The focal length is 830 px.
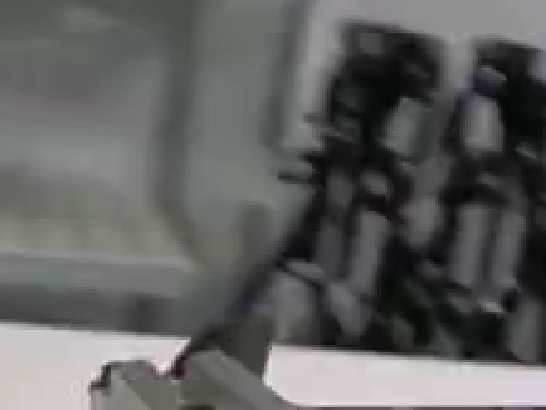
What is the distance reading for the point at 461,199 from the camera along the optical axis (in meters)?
1.214

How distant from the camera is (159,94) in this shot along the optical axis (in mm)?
1316

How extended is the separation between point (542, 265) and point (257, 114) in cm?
73.0

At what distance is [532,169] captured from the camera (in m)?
1.292

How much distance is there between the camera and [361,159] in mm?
1180

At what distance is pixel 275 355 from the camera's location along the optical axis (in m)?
0.622

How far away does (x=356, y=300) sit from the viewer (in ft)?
3.731

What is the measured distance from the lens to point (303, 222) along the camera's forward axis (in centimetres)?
130.9

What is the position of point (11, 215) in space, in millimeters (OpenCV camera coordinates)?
(-311, 9, 1068)

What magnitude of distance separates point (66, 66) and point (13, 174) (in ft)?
0.577

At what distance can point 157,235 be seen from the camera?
1095 millimetres

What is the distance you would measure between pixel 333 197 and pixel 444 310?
0.811 ft

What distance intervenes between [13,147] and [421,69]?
0.612 metres

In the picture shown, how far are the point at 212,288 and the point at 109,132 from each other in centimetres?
43.6

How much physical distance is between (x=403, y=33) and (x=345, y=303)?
14.72 inches

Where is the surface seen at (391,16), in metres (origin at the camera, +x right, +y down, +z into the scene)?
(0.242, -0.384, 1.652)

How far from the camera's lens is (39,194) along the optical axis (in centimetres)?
117.1

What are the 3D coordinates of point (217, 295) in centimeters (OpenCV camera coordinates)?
(-5.8, 10.0, 96.6)
